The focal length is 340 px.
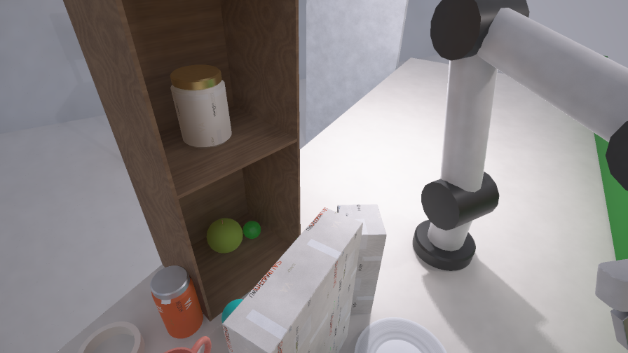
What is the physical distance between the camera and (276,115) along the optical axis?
584 mm

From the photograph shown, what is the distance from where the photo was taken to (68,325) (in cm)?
131.8

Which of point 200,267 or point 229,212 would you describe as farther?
point 229,212

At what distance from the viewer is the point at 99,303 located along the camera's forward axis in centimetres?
139.5

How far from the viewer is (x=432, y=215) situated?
0.68 metres

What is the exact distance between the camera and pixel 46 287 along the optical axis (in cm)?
145.3

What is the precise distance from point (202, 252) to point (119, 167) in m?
1.78

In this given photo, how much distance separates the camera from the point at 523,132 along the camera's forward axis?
1.21 meters

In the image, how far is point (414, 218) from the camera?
0.84 metres

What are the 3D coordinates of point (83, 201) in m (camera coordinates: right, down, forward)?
(-1.295, 0.140, 1.909)

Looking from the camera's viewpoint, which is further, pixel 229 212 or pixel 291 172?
pixel 229 212

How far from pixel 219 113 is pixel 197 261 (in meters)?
0.35

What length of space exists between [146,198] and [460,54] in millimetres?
546

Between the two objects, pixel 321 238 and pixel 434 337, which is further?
pixel 434 337

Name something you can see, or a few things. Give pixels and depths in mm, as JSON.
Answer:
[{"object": "ball", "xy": [251, 230], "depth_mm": 743}, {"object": "jar", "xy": [201, 105], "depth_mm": 492}]

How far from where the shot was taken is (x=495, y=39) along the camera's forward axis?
0.48m

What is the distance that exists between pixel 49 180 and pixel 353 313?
2.22 meters

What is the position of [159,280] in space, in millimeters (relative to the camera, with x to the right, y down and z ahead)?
(-241, 162, 529)
